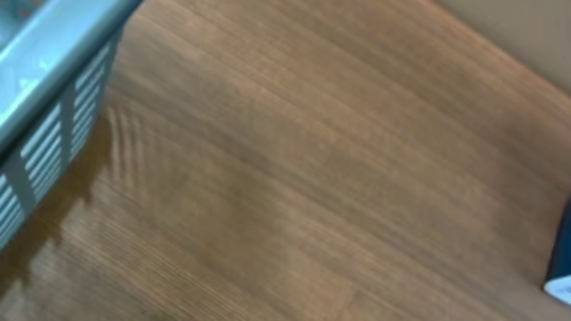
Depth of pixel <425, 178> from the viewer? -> The camera is 47.9 cm from pixel <425, 178>.
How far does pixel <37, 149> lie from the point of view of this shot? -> I'd say 21.8 cm.
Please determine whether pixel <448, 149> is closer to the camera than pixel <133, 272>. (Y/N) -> N
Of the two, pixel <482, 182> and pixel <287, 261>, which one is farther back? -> Looks like pixel <482, 182>.
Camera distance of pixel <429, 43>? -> About 52.2 cm.
